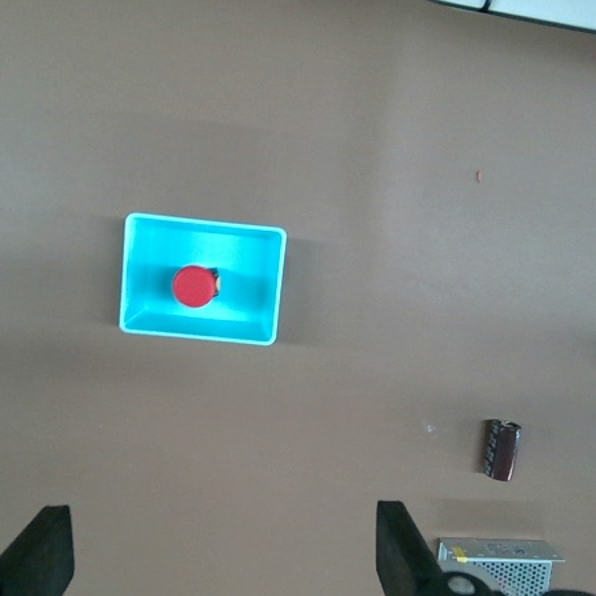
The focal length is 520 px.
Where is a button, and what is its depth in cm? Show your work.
Position in the image: (192, 287)
Edge pixels: (172, 286), (218, 286)
Size in pixels = 218 - 172 = 46 px
True size: about 4.0 cm
Depth = focal length * true size / size in pixels = 520 * 4.0 / 46 = 45.2 cm
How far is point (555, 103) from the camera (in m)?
0.526
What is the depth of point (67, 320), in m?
0.543
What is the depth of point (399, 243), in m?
0.543
